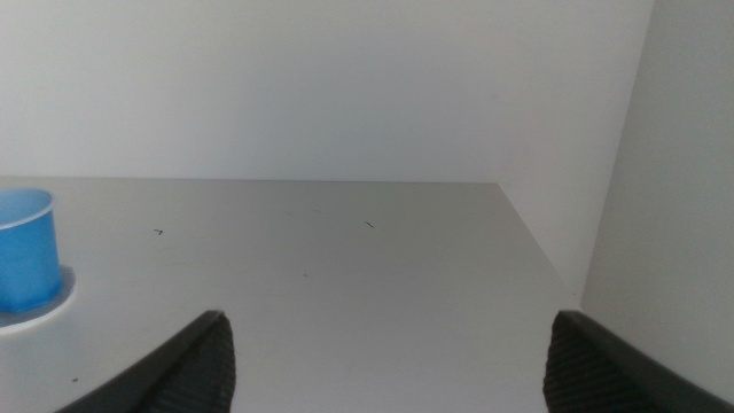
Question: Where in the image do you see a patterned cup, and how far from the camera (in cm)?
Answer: There isn't a patterned cup in this view.

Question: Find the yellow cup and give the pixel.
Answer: I can't spot any yellow cup.

